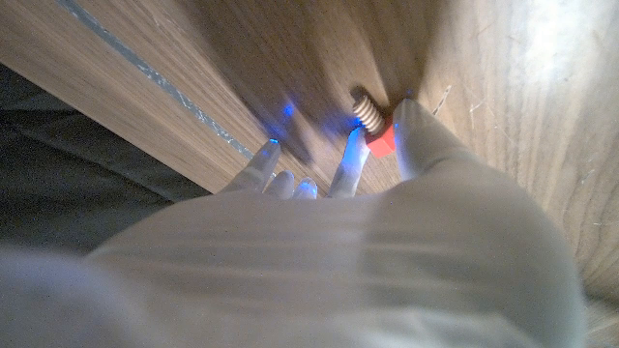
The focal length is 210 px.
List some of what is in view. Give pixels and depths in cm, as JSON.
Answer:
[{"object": "screw", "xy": [371, 118], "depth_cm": 13.0}]

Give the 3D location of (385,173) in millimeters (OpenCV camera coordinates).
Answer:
(65, -7, 195)

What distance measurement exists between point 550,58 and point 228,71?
0.17 meters

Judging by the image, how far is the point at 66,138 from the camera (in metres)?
0.32

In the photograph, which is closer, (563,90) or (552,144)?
(563,90)

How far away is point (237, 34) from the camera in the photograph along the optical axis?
0.13 meters

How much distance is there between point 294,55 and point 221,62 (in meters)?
0.06

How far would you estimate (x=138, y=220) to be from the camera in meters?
0.38

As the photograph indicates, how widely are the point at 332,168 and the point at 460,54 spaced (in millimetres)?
136

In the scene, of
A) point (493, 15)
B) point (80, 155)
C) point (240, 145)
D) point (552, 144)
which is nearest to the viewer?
point (493, 15)

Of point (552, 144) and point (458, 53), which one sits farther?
point (552, 144)

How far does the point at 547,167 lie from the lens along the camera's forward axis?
0.13 meters

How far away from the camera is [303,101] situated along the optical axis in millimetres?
154

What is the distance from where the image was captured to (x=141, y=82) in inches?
8.00

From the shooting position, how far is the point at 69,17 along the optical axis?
6.41 inches

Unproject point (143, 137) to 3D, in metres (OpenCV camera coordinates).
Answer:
(-0.257, -0.061, 0.323)

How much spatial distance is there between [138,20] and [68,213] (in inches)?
13.21

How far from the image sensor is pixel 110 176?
1.159 ft
